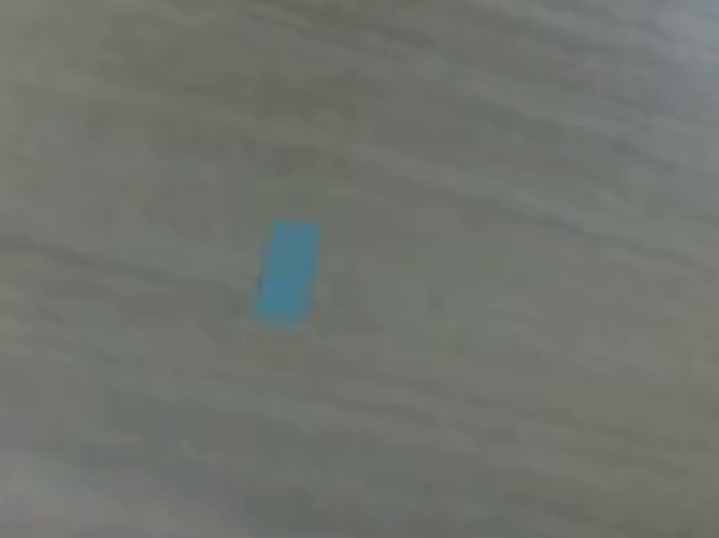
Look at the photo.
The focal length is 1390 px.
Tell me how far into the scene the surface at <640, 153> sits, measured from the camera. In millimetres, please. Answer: Close to 324 mm.
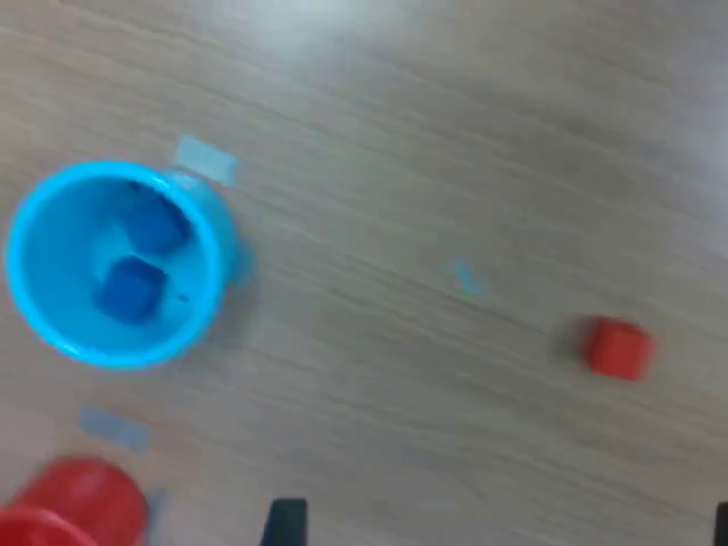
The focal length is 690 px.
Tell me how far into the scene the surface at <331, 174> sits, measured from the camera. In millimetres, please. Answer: Close to 382 mm.
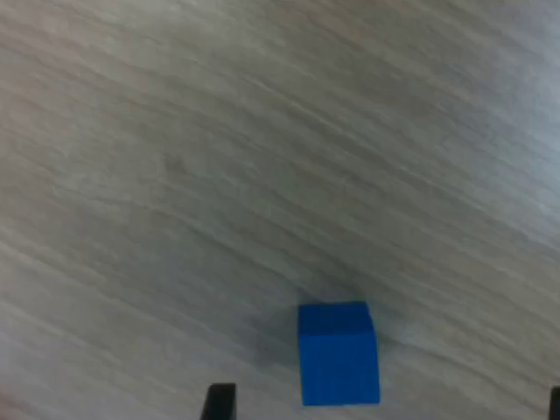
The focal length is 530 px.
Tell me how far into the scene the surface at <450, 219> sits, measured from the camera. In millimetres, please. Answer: Close to 189 mm.
